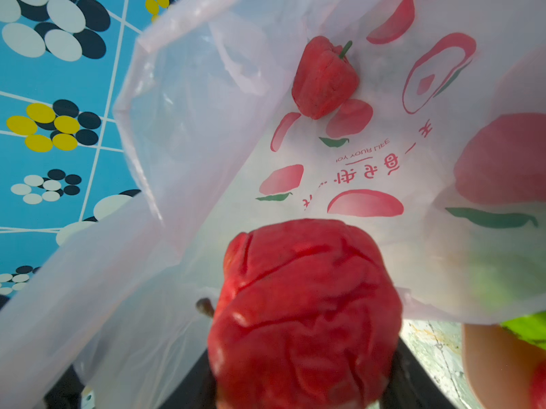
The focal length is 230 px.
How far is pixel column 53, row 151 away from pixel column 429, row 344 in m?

0.580 m

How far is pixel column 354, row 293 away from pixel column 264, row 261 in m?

0.028 m

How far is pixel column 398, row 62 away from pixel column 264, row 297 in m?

0.262 m

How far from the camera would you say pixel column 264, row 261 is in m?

0.073 m

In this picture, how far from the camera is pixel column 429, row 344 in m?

0.198 m

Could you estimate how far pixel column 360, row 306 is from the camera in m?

0.062 m

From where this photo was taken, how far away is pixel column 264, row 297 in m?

0.067 m

